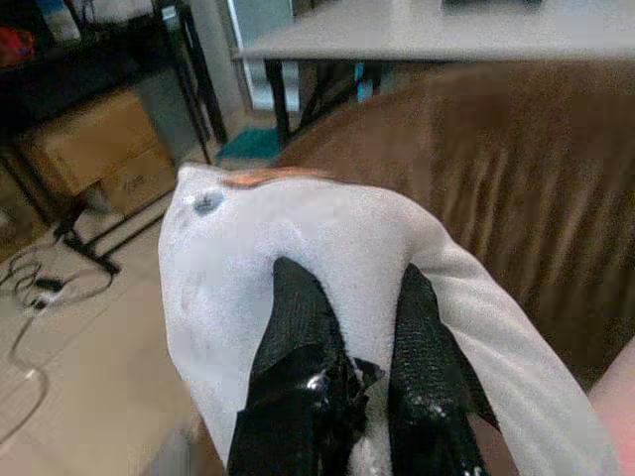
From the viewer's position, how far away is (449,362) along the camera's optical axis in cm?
6.1

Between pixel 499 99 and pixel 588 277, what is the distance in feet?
0.83

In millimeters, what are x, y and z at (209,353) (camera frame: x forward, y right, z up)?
(123, -34, -36)

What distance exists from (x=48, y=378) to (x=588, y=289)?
131.7 cm

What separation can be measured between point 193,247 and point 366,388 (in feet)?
0.34

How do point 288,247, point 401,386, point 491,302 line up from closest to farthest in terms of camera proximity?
point 401,386 → point 288,247 → point 491,302

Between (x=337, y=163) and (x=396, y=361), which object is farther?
(x=337, y=163)

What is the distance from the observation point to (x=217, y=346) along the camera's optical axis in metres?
0.12

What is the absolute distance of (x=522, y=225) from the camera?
0.53m

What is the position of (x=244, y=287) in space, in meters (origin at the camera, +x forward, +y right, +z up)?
(0.108, -0.020, -0.014)

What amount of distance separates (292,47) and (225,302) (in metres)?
0.82

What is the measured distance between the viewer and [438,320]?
0.222 ft

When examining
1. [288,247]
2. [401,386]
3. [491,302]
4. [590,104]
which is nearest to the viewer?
[401,386]

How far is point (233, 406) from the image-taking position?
0.392 ft

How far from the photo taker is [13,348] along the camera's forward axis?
1.23m

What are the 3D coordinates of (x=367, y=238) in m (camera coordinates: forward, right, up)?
(0.078, 0.009, -0.001)

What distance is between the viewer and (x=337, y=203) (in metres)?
0.09

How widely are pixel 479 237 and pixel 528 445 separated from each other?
1.623 feet

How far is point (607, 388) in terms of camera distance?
383 mm

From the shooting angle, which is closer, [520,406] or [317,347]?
[317,347]

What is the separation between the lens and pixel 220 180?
189 millimetres

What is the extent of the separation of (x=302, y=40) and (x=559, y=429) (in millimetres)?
897

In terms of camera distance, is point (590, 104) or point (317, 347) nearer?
point (317, 347)
